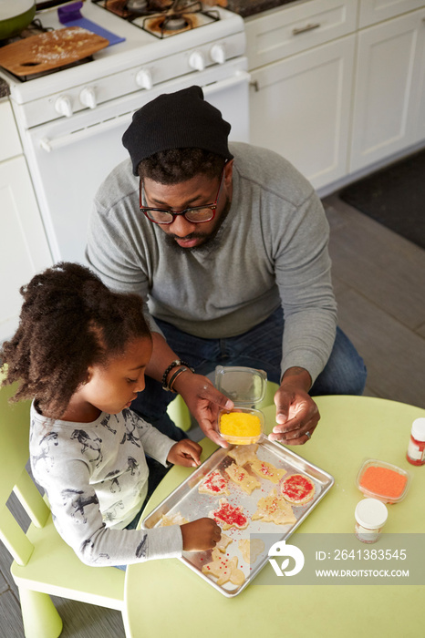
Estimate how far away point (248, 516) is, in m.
1.167
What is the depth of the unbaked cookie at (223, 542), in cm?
109.5
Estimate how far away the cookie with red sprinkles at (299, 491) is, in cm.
116.5
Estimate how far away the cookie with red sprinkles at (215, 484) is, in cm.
119.2
